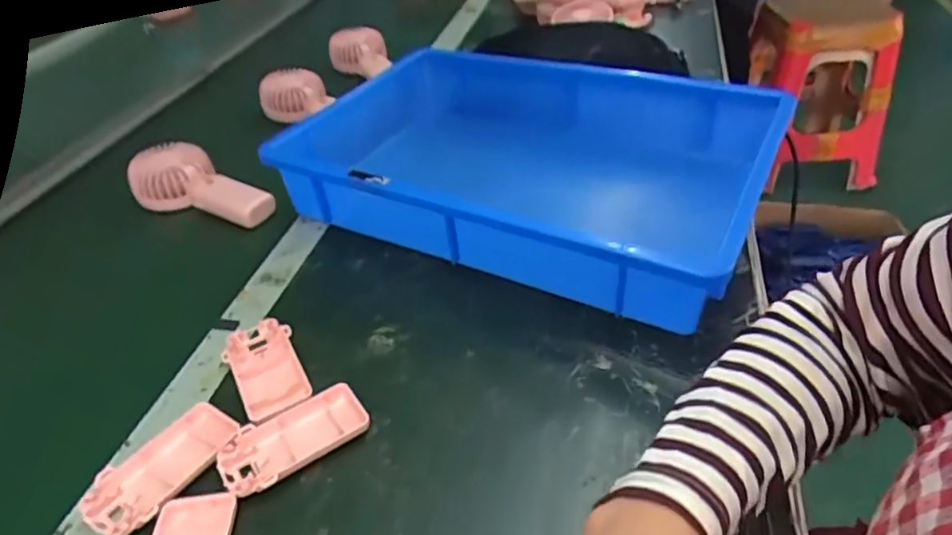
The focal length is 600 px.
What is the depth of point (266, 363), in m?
0.452
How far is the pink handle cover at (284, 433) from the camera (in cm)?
40.6
